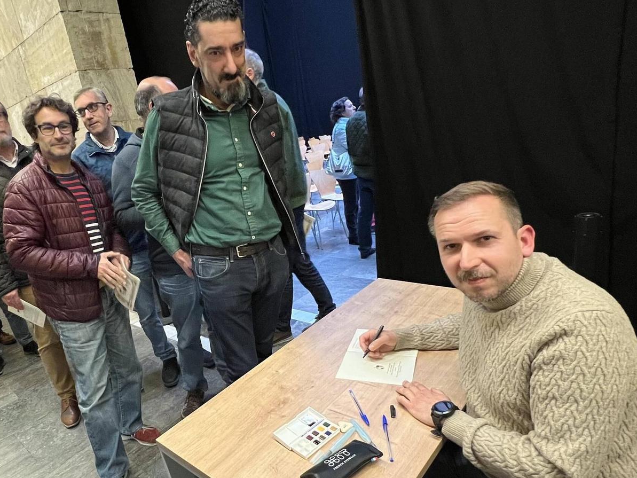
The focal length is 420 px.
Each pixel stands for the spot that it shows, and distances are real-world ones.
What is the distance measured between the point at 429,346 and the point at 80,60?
296 cm

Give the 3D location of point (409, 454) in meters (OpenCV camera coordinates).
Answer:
(0.20, 0.50, 0.96)

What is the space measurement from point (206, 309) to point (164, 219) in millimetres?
425

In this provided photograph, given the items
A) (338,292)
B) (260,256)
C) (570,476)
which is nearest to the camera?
(570,476)

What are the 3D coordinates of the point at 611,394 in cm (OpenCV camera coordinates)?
(53, 30, 85)

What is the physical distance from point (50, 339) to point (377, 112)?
7.22 ft

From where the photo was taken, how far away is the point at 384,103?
2325 mm

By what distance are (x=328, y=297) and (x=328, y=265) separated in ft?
4.36

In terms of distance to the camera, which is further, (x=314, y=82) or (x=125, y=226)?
(x=314, y=82)

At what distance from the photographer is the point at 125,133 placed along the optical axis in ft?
7.91

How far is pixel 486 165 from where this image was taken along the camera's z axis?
216 centimetres

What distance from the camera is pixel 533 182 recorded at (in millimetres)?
2058

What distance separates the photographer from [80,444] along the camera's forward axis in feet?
6.73

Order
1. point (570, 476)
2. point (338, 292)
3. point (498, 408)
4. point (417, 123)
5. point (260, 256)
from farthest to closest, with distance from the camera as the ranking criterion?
point (338, 292), point (417, 123), point (260, 256), point (498, 408), point (570, 476)

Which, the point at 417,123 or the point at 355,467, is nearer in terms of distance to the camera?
the point at 355,467

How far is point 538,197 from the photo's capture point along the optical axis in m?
2.07

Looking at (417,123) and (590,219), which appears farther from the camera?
(417,123)

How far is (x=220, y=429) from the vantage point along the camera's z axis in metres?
1.04

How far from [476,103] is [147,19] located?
2.52 meters

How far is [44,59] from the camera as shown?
302cm

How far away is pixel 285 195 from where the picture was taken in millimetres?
1840

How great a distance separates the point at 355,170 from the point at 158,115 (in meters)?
2.37

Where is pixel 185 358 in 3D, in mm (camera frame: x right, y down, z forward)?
(-762, 678, 2230)
